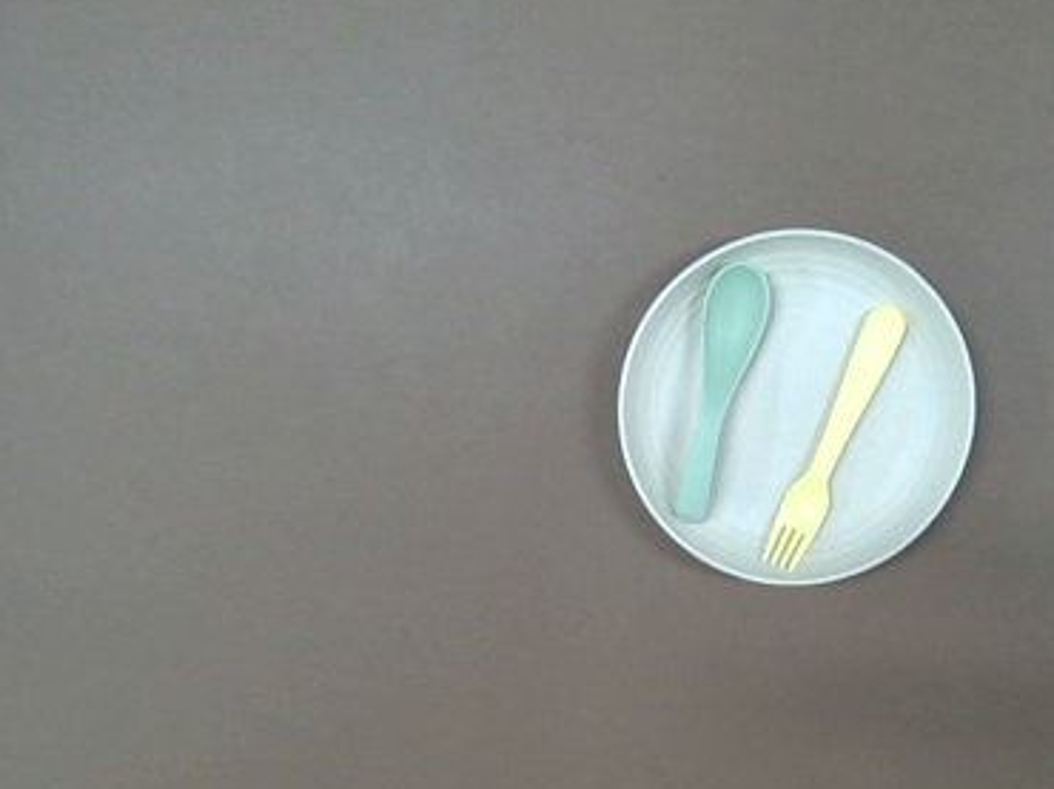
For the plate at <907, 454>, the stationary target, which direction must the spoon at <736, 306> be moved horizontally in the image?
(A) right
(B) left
A

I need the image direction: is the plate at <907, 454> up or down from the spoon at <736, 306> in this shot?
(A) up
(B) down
B

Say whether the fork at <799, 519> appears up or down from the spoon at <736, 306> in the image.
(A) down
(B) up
A

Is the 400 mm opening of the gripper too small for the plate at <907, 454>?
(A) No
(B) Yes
A

